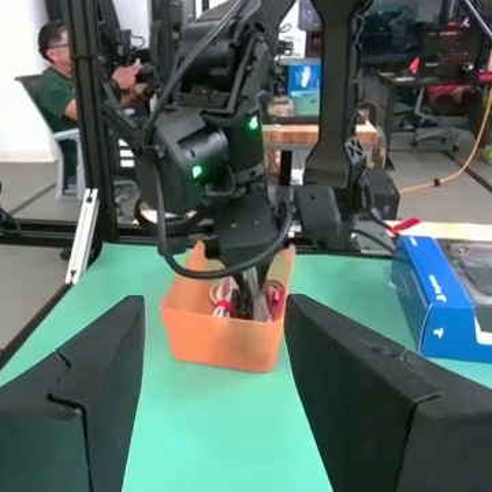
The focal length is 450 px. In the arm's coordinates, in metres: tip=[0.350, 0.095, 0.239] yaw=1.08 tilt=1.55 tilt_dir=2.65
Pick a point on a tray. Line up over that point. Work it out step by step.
Tray: at (226, 328)
Where the gripper would land: below the image
Offset right in the image ≈ 0.022 m
Offset up in the image ≈ 0.273 m
Image right, in the arm's axes = (cos(yaw), sin(yaw)) = (cos(1.08), sin(1.08)) = (0.471, 0.882)
Image up, in the arm's axes = (-sin(yaw), cos(yaw)) = (-0.882, 0.471)
Move = offset right × image right + offset up × image up = 0.022 × (0.471, 0.882) + 0.273 × (-0.882, 0.471) = (-0.230, 0.148) m
Target = tip + move = (0.350, 0.095) + (-0.230, 0.148) = (0.120, 0.243) m
Length of the move = √((-0.230)² + 0.148²) = 0.274 m
Lined up already (within 0.02 m)? 0.274 ≥ 0.02, so no
